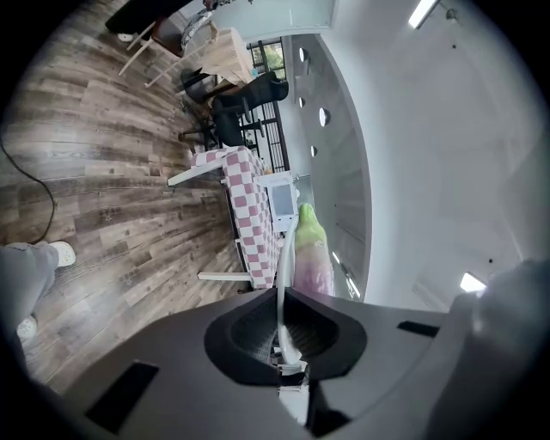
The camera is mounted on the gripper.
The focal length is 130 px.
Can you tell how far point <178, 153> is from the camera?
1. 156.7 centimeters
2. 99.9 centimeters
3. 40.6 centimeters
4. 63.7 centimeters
2
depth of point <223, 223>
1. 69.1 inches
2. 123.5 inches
1
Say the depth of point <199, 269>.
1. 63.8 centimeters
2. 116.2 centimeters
2
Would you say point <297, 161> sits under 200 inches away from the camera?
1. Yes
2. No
2
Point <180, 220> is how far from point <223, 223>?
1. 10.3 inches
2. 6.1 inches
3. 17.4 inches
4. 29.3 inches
4
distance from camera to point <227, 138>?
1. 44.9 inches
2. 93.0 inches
1
